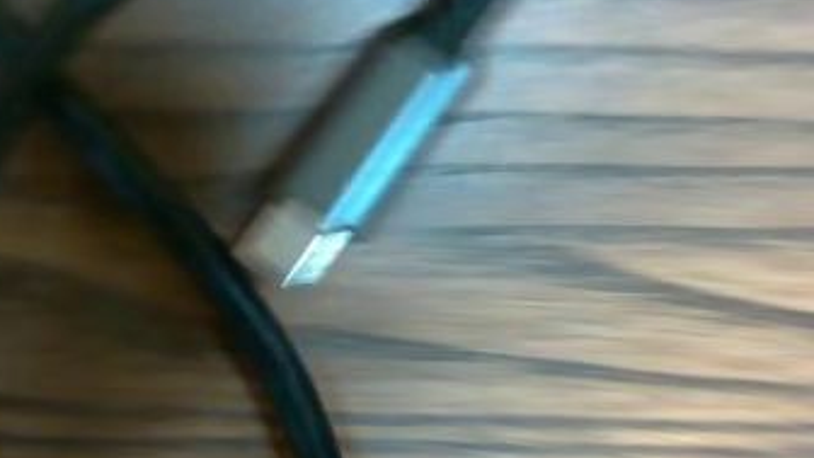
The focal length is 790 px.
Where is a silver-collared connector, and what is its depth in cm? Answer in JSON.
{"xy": [403, 86], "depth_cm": 8.7}
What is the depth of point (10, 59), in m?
0.081
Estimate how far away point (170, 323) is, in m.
0.091
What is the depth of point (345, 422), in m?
0.099
